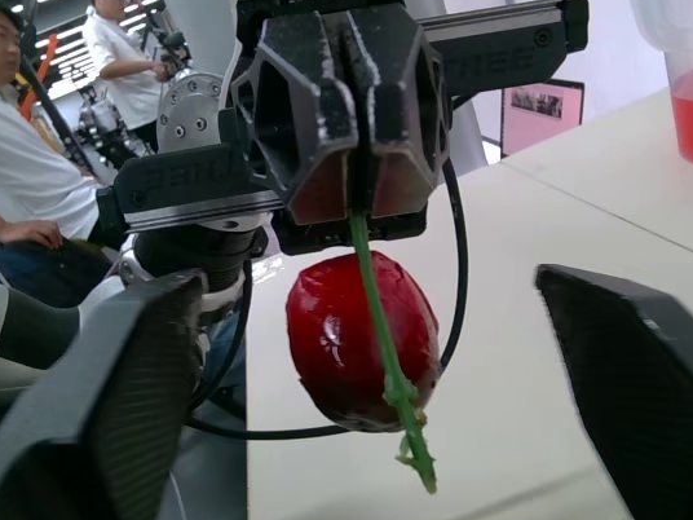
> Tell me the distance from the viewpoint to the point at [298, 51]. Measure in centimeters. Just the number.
8
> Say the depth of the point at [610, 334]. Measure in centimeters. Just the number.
8
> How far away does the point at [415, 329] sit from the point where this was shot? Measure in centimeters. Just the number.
8
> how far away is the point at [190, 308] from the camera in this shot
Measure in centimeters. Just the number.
9
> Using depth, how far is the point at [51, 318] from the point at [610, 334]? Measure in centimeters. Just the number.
29
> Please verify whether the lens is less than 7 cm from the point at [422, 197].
no
